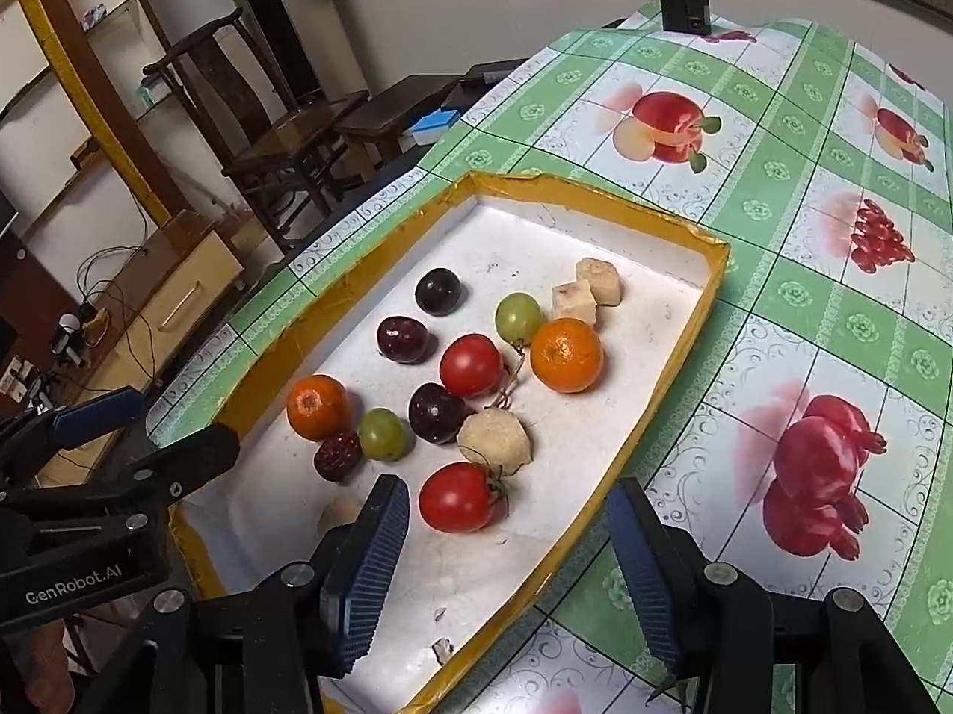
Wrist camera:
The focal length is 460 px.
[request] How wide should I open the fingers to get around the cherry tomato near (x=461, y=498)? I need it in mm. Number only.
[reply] 32
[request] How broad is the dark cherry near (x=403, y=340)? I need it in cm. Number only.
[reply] 3.0
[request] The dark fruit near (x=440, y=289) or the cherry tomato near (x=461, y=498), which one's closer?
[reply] cherry tomato
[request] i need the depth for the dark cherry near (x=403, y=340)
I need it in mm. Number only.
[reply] 244
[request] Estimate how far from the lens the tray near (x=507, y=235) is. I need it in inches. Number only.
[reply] 11.8
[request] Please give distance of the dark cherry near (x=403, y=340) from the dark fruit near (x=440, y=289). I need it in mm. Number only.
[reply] 39
